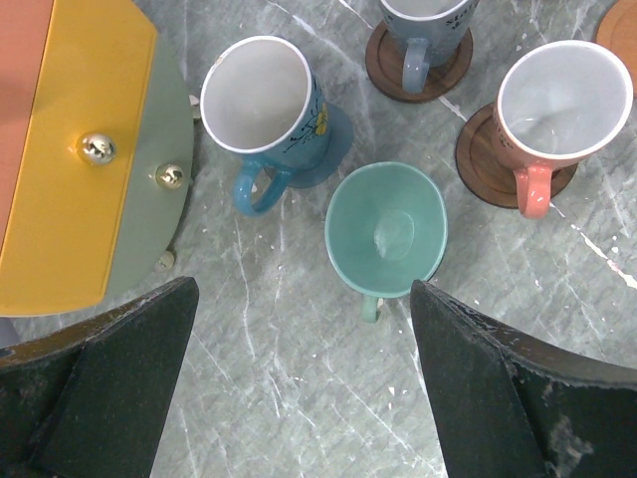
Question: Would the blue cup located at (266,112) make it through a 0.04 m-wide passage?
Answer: No.

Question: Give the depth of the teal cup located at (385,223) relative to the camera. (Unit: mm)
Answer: 329 mm.

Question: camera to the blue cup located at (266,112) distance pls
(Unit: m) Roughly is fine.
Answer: 0.32 m.

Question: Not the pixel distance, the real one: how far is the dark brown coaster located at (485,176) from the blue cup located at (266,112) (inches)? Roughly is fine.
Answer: 7 in.

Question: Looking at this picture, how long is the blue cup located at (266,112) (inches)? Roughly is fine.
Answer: 5 in.

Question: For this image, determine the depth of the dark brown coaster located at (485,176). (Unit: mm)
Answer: 311 mm.

